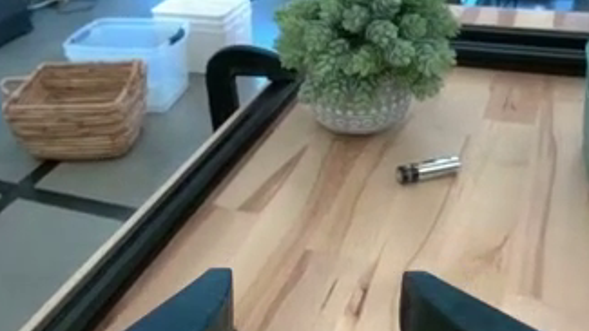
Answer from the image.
Q: Which one is deeper in the image, pixel [229, 306] or pixel [263, 141]?
A: Pixel [263, 141].
Q: How far does the camera sit from pixel [540, 42]?
A: 25.3 inches.
Q: is pixel [104, 138] closer than 49 inches to the camera
(yes/no)
A: No.
Q: Find the distance between pixel [28, 154] and the camera.
A: 86.5 inches.
Q: Between pixel [555, 264] and pixel [263, 141], what's the distance?
A: 10.3 inches.
Q: in the picture how much farther away pixel [316, 217] is than pixel [555, 264]
A: 2.2 inches.
